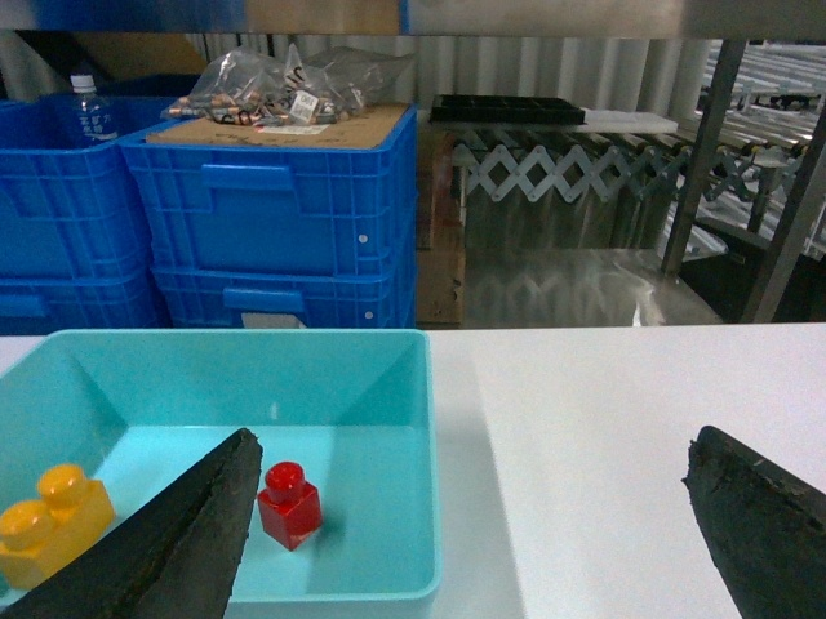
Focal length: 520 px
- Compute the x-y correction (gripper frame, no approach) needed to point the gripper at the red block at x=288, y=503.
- 0.10 meters left, then 0.21 meters down
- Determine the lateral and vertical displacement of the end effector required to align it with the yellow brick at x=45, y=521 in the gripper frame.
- 0.24 meters left, then 0.20 meters down
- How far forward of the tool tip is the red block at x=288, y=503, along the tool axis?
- 0.17 meters
